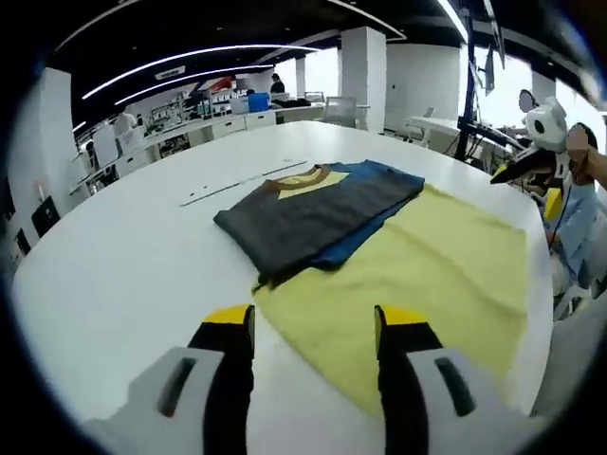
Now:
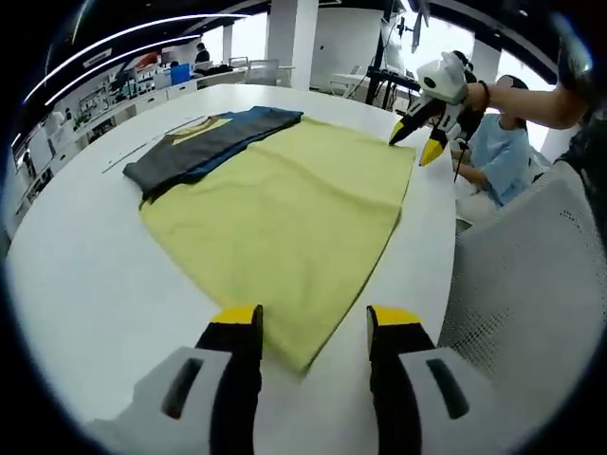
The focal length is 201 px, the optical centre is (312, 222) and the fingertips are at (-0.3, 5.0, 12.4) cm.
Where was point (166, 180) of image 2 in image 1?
[294, 262]
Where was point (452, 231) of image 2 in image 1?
[551, 325]
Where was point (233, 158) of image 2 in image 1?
[372, 239]
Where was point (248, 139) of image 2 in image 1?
[383, 213]
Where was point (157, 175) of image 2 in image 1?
[274, 246]
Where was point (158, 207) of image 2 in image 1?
[288, 299]
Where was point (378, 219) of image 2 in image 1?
[512, 328]
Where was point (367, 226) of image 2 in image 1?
[503, 336]
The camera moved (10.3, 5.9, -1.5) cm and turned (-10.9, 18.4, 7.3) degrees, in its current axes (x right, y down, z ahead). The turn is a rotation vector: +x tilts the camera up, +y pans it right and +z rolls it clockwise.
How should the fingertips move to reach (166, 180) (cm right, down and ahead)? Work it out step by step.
In image 1: (294, 262)
Lens distortion: too large to triangulate
Estimated depth ≈ 19.5 cm
Right of the camera ≈ -18.0 cm
Down from the camera ≈ -5.2 cm
From the fingertips = (right, down, depth) - fingertips = (-18.0, -5.2, 19.5) - (-0.3, 5.0, 12.4) = (-17.7, -10.2, 7.1) cm
Would the fingertips close on that exact spot? no
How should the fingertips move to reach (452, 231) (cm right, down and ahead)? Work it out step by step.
In image 1: (551, 325)
Lens distortion: too large to triangulate
Estimated depth ≈ 18.9 cm
Right of the camera ≈ 16.1 cm
Down from the camera ≈ 1.1 cm
From the fingertips = (right, down, depth) - fingertips = (16.1, 1.1, 18.9) - (-0.3, 5.0, 12.4) = (16.4, -3.9, 6.5) cm
Would the fingertips close on that exact spot? no
